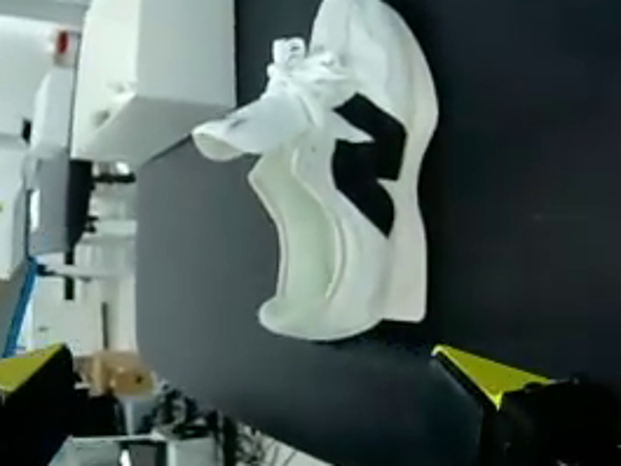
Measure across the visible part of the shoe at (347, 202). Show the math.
Real size ≈ 24.0 cm
Opposite edges: (287, 40), (391, 318)
Apparent size = √((391 − 287)² + (318 − 40)²) = 297 px
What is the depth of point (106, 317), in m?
3.688
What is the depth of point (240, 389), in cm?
57.8
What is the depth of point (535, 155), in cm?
29.2
